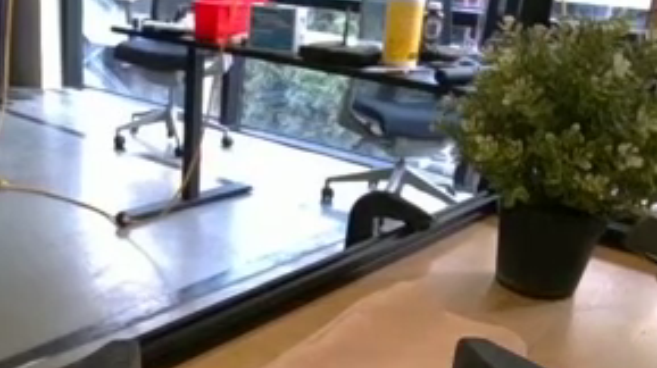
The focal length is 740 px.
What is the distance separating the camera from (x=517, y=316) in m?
0.577

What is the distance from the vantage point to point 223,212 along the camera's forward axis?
309.2cm

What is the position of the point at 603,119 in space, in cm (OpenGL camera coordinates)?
(18.9, 4.4, -54.8)

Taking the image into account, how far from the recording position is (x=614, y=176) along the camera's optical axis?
0.546 m

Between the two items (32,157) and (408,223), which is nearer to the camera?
(408,223)

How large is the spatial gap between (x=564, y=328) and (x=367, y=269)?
157mm

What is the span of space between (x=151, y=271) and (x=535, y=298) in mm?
2000

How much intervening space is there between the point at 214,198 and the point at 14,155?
1099mm

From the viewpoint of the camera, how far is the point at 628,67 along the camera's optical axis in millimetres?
551

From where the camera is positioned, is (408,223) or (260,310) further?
(408,223)

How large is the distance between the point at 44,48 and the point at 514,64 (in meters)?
4.444

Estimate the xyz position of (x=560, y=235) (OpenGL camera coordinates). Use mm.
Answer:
(173, -40, -583)

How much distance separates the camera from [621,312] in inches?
24.00

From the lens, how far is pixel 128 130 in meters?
3.671

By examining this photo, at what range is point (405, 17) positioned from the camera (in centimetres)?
231.6

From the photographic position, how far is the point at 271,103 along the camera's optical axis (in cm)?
404.2

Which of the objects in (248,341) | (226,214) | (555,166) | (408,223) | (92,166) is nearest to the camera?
(248,341)

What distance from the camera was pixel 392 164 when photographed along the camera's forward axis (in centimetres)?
383.5

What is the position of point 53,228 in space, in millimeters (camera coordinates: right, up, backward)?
(-1058, -168, -2717)

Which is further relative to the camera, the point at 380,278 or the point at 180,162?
the point at 180,162

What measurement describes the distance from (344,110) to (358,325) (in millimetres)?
3131

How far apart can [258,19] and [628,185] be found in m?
2.134

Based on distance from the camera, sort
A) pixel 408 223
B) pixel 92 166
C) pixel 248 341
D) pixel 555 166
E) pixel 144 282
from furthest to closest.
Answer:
pixel 92 166
pixel 144 282
pixel 408 223
pixel 555 166
pixel 248 341
